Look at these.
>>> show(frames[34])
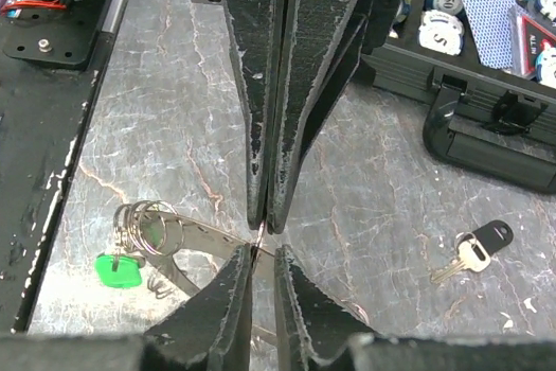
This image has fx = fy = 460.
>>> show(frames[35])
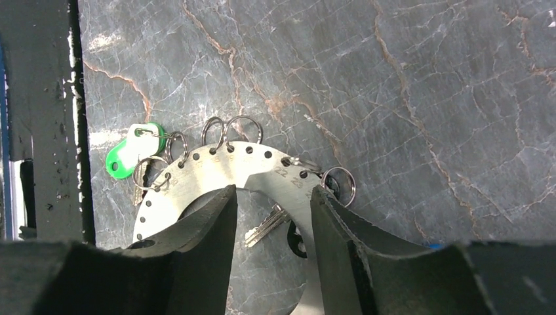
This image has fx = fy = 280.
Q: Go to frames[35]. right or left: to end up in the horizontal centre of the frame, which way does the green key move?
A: right
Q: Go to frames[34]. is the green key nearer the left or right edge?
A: left
